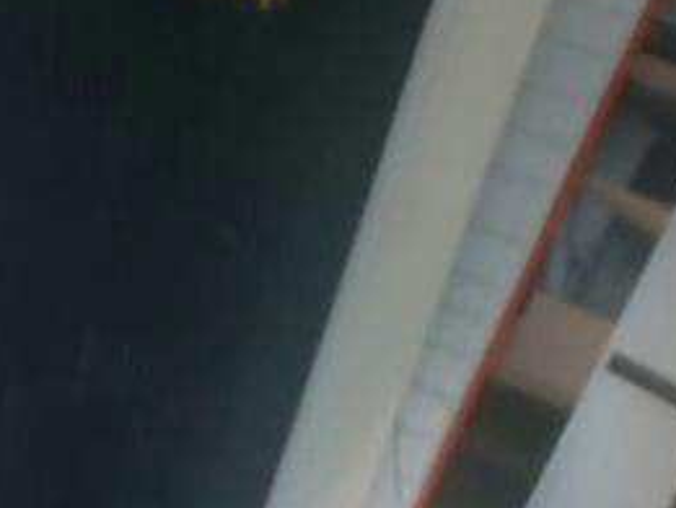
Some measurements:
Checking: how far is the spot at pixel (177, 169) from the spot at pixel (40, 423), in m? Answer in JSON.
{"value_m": 0.03}
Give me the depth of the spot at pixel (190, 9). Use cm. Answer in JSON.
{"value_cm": 12}
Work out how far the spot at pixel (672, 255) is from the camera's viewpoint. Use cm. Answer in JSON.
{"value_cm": 18}
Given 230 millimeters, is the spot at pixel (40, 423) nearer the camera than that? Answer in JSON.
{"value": true}
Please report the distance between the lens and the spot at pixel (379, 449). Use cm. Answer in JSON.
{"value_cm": 15}
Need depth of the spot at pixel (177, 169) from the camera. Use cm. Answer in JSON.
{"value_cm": 13}
